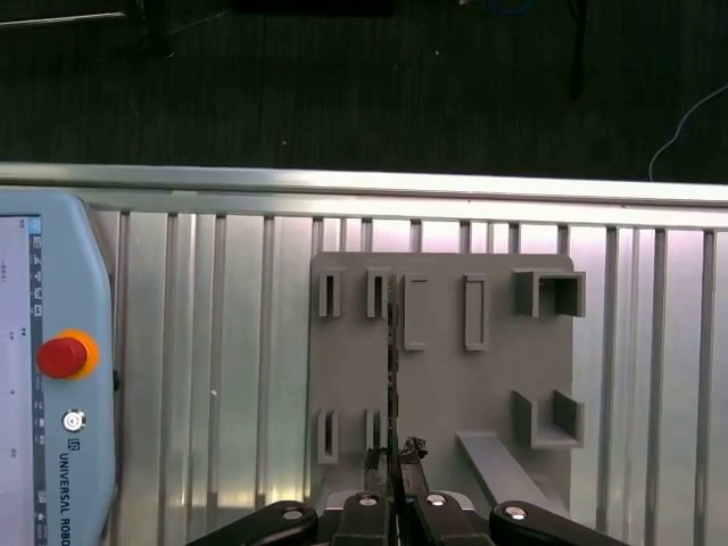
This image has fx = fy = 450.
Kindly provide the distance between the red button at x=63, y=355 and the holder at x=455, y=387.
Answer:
28.9 centimetres
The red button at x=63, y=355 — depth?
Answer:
31.3 centimetres
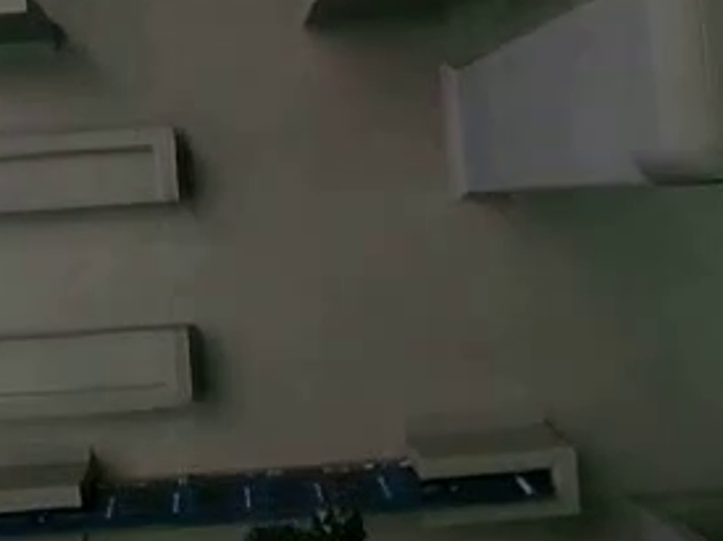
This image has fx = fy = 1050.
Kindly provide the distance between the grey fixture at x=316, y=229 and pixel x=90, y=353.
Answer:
6.2 centimetres
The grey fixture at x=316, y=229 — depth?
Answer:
25.6 centimetres
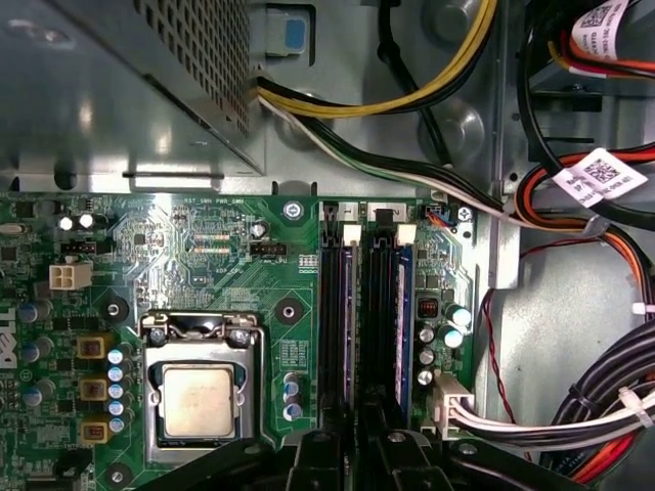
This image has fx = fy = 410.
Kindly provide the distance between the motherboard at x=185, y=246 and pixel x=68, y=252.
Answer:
4.8 centimetres
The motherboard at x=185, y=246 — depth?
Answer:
17.3 centimetres
